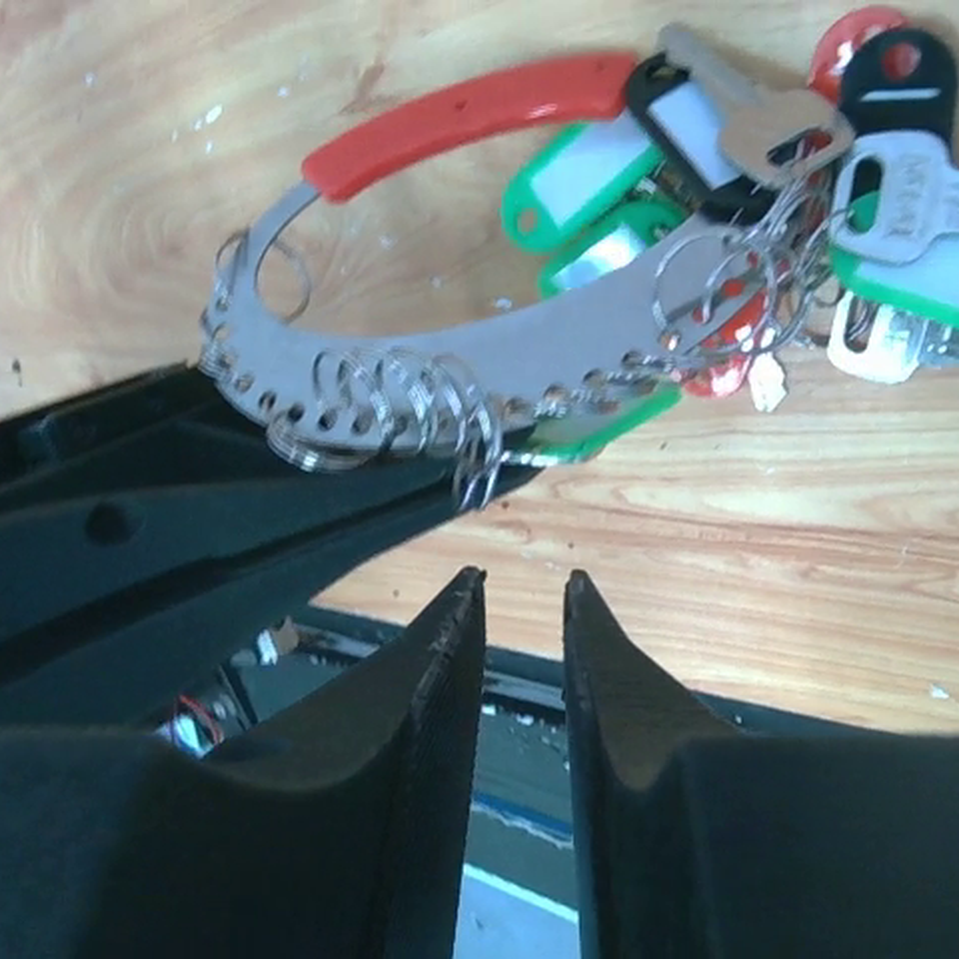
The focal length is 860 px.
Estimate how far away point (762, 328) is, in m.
0.17
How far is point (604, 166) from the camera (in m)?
0.20
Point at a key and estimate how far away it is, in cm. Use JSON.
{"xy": [938, 200], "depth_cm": 16.1}
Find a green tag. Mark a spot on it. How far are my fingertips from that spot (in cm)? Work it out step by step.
Where the fingertips would meet: pixel (522, 587), depth ≈ 14.9 cm
Green tag: pixel (592, 164), depth ≈ 19.9 cm
Forward = object depth − fingertip depth = 19.9 − 14.9 = 5.0 cm
Right of the fingertips ≈ 1.4 cm
Down from the fingertips ≈ -9.1 cm
Straight-line distance = √(forward² + right² + down²) = √(5.0² + 1.4² + (-9.1)²) = 10.5 cm
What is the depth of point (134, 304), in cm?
37.4
